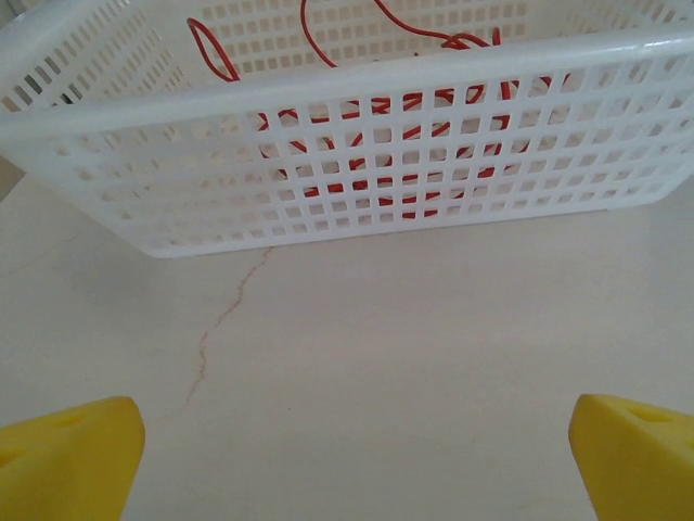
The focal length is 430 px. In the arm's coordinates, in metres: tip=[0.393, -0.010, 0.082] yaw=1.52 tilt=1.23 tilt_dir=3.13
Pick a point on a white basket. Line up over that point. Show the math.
White basket: at (157, 156)
Where the gripper would land: (374, 507)
Gap right in the image ≈ -0.068 m
Gap up in the image ≈ 0.089 m
Image right, in the arm's axes = (cos(yaw), sin(yaw)) = (cos(1.52), sin(1.52)) = (0.051, 0.999)
Image up, in the arm's axes = (-sin(yaw), cos(yaw)) = (-0.999, 0.051)
Move = gap right × image right + gap up × image up = -0.068 × (0.051, 0.999) + 0.089 × (-0.999, 0.051) = (-0.092, -0.063) m
Target = tip + move = (0.393, -0.010) + (-0.092, -0.063) = (0.301, -0.073) m
Distance to move = √((-0.092)² + (-0.063)²) = 0.112 m
Already lined up (within 0.02 m)? 0.112 ≥ 0.02, so no
